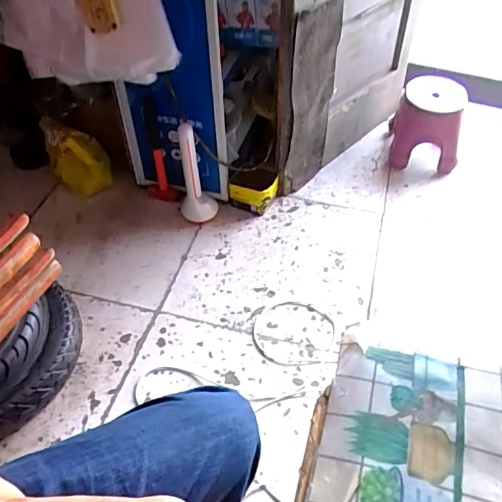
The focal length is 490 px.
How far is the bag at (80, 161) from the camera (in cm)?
150.8
